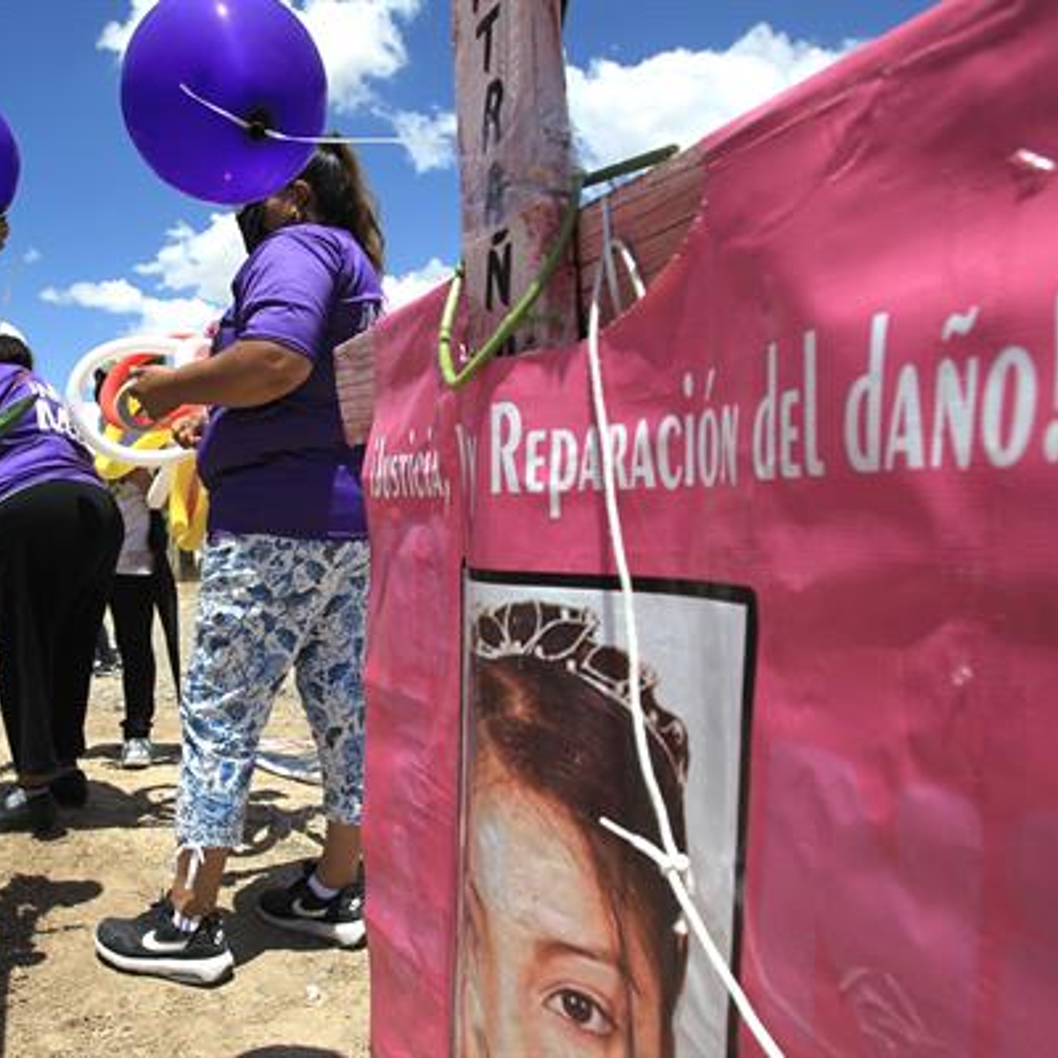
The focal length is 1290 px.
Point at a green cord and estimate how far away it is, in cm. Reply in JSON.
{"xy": [538, 281], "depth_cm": 92.9}
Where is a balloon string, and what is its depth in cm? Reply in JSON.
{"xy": [276, 133], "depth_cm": 151.5}
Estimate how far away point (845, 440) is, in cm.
74.7
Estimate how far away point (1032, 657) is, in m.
0.679
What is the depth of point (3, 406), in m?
2.472
